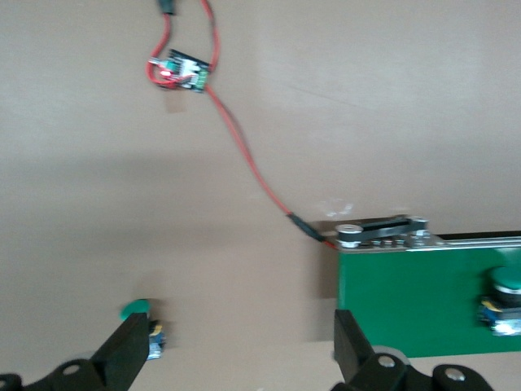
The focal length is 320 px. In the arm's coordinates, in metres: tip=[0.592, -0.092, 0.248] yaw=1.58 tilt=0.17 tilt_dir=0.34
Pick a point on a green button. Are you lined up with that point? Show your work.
Green button: pixel (507, 276)
Going straight down, the gripper lands at: (243, 198)
Offset right in the picture ~ 0.318 m
Offset up in the picture ~ -0.093 m
Picture right, in the arm's axes = (cos(yaw), sin(yaw)) = (cos(1.58), sin(1.58)) = (-0.009, 1.000)
Picture up, in the arm's axes = (-sin(yaw), cos(yaw)) = (-1.000, -0.009)
Move = offset right * picture right + offset up * picture up = 0.318 * (-0.009, 1.000) + (-0.093) * (-1.000, -0.009) = (0.090, 0.319) m
Goal = tip + move = (0.592, -0.092) + (0.090, 0.319) = (0.682, 0.227) m
Distance to move = sqrt(0.090**2 + 0.319**2) = 0.331 m
Lined up (within 0.02 m)? 0.331 >= 0.02, so no
